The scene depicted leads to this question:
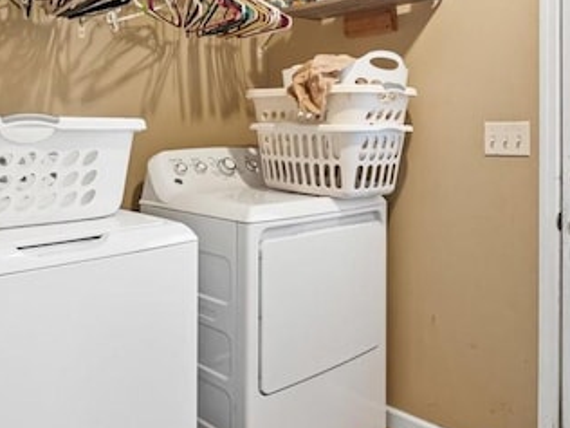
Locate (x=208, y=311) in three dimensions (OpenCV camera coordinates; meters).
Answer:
(-0.24, 0.31, 1.96)

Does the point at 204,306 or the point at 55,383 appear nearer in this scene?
the point at 55,383

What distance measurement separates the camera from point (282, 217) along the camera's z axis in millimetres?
1847

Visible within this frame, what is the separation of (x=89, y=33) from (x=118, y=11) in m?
0.14

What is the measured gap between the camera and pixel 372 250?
2.18m

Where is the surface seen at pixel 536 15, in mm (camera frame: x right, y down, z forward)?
(817, -643, 1800)

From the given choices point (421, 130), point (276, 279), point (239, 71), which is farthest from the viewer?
point (239, 71)

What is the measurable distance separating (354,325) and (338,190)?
0.50 meters

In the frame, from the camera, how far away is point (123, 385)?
1463 mm

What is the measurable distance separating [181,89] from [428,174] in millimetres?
1061

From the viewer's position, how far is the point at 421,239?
224 centimetres

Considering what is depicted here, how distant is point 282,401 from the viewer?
1928 millimetres

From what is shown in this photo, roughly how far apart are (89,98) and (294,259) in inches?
38.7

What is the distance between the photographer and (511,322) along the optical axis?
6.50 ft

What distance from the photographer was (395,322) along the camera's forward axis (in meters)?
2.36

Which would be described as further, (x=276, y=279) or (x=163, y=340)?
(x=276, y=279)

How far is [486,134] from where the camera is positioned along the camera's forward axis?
1.98 metres

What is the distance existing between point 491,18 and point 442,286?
0.98 metres

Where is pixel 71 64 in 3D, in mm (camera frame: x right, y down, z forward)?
(-763, -543, 2128)

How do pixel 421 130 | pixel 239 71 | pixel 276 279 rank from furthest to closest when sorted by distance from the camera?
pixel 239 71
pixel 421 130
pixel 276 279

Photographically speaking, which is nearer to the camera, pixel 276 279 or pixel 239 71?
pixel 276 279

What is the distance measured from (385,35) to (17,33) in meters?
1.33

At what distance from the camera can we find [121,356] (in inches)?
57.1
